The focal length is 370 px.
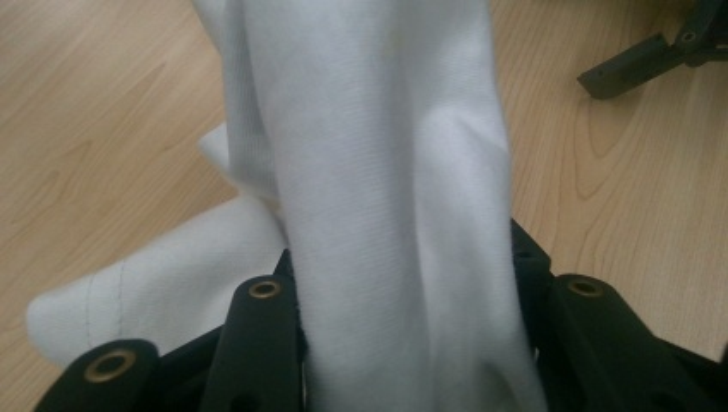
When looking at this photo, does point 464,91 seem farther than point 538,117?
No

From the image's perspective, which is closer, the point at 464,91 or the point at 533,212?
the point at 464,91

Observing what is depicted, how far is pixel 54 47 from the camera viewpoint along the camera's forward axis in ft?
0.895

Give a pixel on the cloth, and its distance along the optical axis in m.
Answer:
[387,172], 0.068 m

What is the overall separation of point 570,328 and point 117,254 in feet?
0.703

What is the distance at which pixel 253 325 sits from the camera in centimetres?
6.3

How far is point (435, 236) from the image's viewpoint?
0.268ft

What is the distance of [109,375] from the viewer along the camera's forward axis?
0.180ft

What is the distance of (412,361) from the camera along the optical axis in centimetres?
7.1

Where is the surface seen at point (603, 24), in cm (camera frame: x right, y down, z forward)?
(15.5, -11.8, 23.9)

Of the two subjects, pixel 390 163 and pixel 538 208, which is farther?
pixel 538 208

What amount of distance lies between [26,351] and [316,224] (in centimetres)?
20.2

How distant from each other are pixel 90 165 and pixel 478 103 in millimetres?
237

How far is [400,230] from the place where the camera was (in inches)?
2.76

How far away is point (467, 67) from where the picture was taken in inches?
3.40

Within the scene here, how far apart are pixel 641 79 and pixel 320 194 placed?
8.02 inches

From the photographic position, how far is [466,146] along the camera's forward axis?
84mm

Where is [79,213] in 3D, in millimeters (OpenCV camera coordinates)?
(-162, 4, 210)
